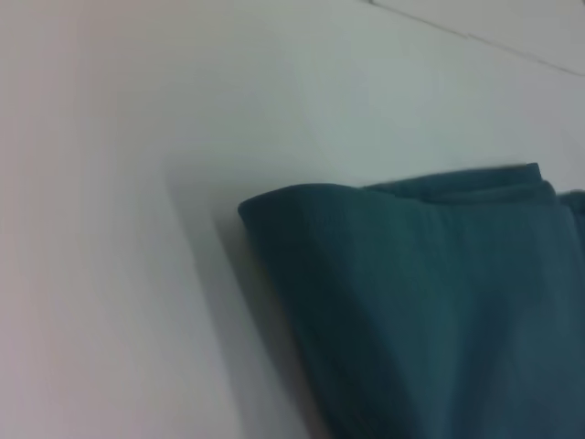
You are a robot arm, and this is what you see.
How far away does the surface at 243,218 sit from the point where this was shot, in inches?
Looks like 9.0 in.

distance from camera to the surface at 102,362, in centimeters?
It's 17.3 cm away.

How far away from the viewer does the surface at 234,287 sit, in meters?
Roughly 0.212 m.

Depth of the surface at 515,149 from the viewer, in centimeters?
40.8 cm, roughly.

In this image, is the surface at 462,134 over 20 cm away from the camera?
yes

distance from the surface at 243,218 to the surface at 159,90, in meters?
Around 0.066 m.

